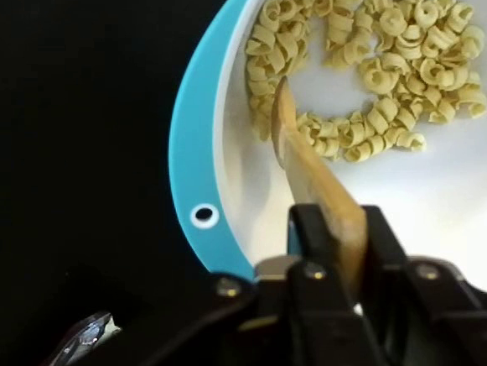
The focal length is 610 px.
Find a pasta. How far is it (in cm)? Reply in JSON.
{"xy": [410, 39], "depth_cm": 46.4}
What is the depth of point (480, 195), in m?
0.46
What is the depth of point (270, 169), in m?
0.45
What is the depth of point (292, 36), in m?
0.44
